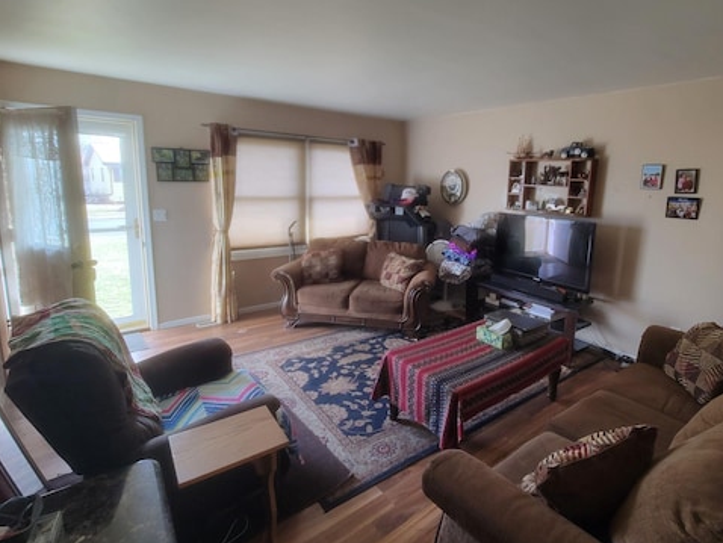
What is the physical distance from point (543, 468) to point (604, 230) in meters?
2.75

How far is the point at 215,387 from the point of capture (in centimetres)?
229

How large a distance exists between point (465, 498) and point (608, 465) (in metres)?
0.43

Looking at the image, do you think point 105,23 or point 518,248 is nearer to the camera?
point 105,23

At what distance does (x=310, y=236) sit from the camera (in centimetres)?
480

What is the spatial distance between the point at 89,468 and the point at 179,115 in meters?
3.35

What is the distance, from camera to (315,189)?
15.5ft

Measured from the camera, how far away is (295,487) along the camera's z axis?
2.06m

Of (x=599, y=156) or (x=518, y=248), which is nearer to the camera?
(x=599, y=156)

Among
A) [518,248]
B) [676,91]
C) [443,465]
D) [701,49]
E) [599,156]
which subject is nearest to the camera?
[443,465]

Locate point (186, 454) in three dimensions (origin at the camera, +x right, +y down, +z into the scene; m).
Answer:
(-0.59, 0.63, 1.48)

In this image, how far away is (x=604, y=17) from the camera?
1581mm

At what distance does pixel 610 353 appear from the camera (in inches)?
128

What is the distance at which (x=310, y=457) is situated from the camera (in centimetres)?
225

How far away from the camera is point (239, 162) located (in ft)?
13.8

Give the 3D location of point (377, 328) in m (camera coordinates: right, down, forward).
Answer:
(0.19, 0.56, 3.93)

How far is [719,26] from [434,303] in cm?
331

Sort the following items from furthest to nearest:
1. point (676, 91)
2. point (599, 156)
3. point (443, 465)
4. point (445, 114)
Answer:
1. point (445, 114)
2. point (599, 156)
3. point (676, 91)
4. point (443, 465)

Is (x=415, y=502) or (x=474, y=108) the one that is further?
(x=474, y=108)

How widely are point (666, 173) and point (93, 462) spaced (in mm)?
3741

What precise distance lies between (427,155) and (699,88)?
2.92 m

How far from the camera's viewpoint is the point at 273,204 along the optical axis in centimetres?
453

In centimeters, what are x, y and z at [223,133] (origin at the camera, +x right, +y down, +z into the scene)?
(-135, -140, 394)
